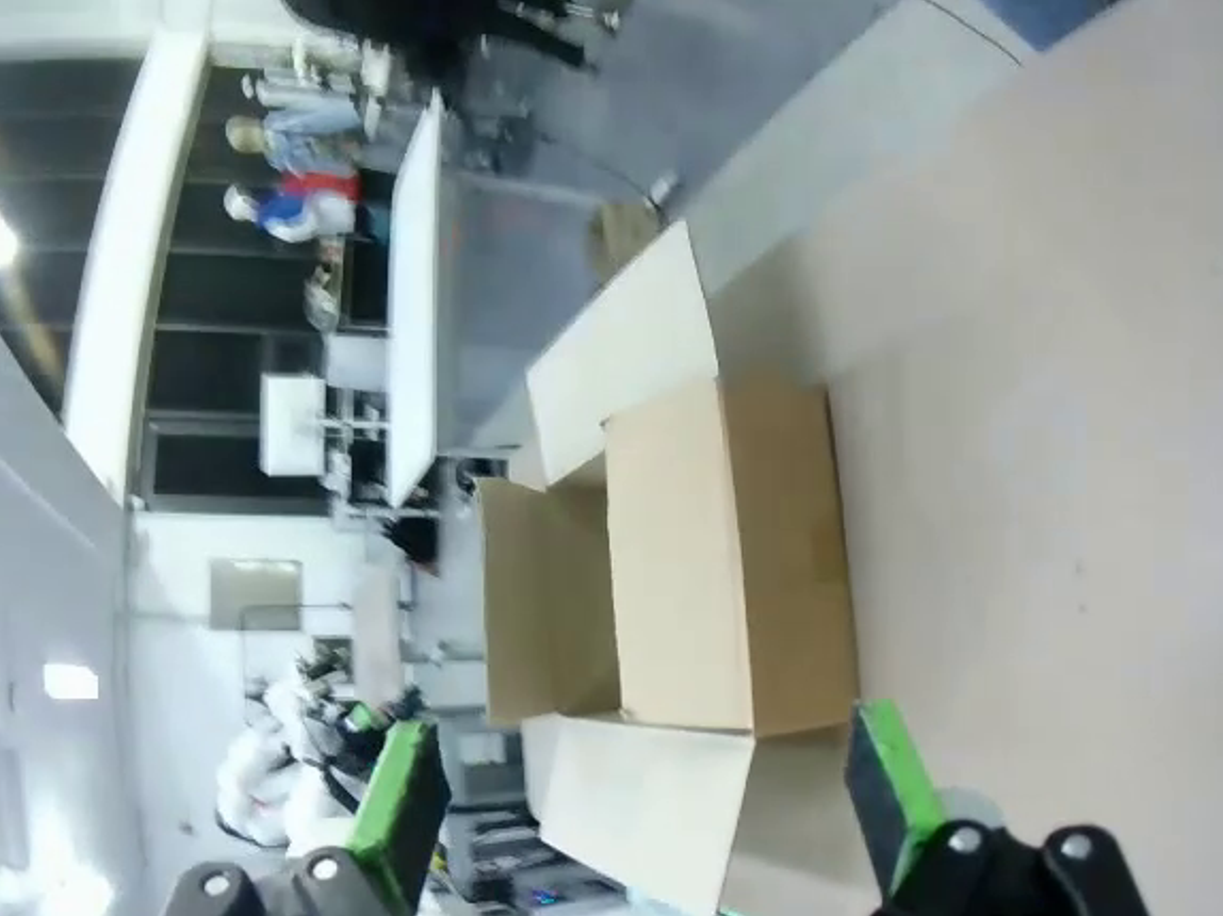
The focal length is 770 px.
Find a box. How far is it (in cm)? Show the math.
Location: (667, 591)
Edges: (648, 401), (691, 910)
Size in pixels = √((691 − 648)² + (910 − 401)²) = 511 px
True size ≈ 36.5 cm
Depth = focal length × true size / size in pixels = 770 × 36.5 / 511 = 55.0 cm
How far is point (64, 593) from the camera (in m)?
3.38
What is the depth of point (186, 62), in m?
4.49
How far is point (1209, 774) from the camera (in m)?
0.28
